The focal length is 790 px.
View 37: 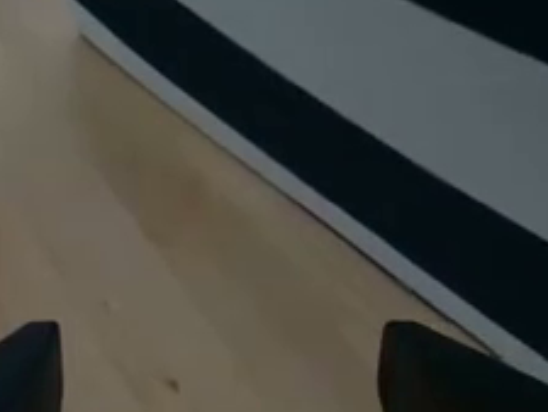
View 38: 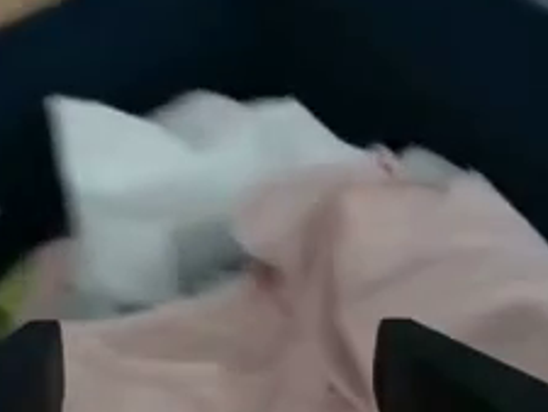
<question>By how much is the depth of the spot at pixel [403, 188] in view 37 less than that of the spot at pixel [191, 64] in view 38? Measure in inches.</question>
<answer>3.5</answer>
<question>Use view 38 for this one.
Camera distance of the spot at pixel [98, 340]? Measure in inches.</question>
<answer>10.2</answer>
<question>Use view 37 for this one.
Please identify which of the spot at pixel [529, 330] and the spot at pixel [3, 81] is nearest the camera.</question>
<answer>spot at pixel [529, 330]</answer>
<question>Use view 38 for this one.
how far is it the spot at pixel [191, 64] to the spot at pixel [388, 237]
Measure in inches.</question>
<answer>6.5</answer>
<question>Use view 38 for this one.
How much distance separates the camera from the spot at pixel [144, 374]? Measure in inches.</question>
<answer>10.2</answer>
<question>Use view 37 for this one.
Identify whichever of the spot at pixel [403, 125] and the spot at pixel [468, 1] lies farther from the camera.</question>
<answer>spot at pixel [403, 125]</answer>
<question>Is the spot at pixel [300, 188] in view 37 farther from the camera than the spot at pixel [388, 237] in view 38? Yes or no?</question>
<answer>Yes.</answer>
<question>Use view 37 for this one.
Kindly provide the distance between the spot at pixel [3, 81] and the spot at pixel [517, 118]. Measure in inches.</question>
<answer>10.9</answer>
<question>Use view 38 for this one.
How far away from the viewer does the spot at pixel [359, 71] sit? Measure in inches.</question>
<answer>15.3</answer>
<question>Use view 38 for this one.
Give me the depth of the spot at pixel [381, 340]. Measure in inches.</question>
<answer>4.3</answer>
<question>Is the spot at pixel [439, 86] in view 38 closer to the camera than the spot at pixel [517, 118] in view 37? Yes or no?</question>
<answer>No.</answer>
